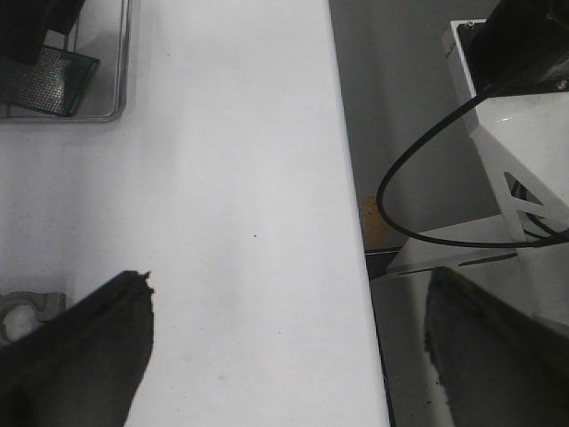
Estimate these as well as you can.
Along the viewing direction, how far away is the spot at (261, 407)? Reply in plain English. Close to 31 cm.
Along the viewing direction, how far away is the spot at (497, 65)? Reply in plain English. Close to 38 cm.
Along the viewing direction, how far away is the spot at (279, 283)? Reply in plain English. Close to 33 cm.
Along the viewing direction, how far away is the spot at (470, 387)? Reply in plain English. Close to 10 cm.
Along the viewing direction, how far away is the spot at (227, 56)? Reply in plain English. Close to 39 cm.
Along the viewing direction, how far away is the spot at (103, 62)? Reply in plain English. Close to 37 cm.
